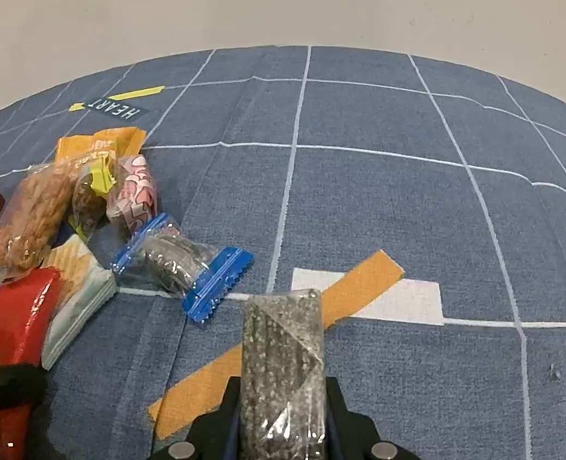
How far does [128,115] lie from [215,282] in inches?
9.61

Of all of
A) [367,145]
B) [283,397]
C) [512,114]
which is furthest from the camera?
[512,114]

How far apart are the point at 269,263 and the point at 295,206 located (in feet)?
0.139

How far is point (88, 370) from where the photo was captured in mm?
129

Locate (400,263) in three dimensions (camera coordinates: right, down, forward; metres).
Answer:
(0.059, 0.016, 0.161)

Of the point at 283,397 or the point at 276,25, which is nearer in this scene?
the point at 283,397

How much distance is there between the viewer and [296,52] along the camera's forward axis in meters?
0.377

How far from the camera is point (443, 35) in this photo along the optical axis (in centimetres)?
34.7

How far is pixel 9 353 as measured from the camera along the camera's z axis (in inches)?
4.32

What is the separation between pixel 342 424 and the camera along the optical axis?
8.0 centimetres

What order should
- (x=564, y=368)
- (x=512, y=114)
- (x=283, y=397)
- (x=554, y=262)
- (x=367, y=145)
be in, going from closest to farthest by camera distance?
(x=283, y=397), (x=564, y=368), (x=554, y=262), (x=367, y=145), (x=512, y=114)

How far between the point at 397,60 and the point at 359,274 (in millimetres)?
328

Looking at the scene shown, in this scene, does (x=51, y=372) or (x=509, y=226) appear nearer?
(x=51, y=372)

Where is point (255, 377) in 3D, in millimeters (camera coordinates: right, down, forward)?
(-8, 44, 94)

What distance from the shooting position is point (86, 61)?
420 millimetres

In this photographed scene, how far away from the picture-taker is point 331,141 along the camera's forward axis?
23.5 cm

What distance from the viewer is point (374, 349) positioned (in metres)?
0.132

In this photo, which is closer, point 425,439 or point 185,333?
point 425,439

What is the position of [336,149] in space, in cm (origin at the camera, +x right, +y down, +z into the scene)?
(3.7, -5.7, 22.8)

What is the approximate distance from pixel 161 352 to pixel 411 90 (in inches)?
12.49

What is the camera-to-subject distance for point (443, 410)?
111mm

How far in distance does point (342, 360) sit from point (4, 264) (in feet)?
0.607

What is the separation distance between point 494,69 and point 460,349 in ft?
1.383
